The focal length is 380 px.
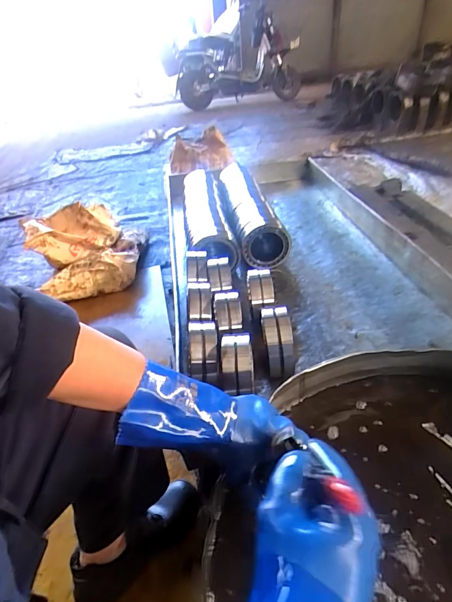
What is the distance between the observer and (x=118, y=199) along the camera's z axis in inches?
88.04

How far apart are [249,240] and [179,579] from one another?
0.895 metres

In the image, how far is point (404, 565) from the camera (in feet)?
1.327

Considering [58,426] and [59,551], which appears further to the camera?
[59,551]

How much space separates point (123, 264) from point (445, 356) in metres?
1.136

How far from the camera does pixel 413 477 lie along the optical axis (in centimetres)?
47.9

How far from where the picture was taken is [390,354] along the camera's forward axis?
59.4cm

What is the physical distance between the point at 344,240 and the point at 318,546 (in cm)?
119.2

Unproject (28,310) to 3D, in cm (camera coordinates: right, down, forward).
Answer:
(-17.0, 0.8, 32.5)

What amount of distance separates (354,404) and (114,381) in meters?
0.380

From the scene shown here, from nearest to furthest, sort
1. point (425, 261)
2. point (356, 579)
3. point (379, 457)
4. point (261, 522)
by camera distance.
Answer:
point (356, 579)
point (261, 522)
point (379, 457)
point (425, 261)

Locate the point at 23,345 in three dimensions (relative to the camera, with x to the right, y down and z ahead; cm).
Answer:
(-17.2, 3.8, 32.1)

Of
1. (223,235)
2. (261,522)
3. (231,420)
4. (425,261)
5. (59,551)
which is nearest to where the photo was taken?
(261,522)

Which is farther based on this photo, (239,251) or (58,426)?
(239,251)

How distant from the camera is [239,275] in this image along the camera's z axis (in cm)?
124.7

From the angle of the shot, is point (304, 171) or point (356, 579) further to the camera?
point (304, 171)

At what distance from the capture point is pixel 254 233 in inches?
46.81

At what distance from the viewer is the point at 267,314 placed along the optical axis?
859 mm

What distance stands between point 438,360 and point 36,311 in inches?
22.47

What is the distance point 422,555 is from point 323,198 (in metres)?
1.390

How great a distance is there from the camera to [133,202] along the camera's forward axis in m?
2.182

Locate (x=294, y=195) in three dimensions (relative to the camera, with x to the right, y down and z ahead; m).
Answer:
(0.310, -0.478, 1.700)

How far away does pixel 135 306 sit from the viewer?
4.555ft
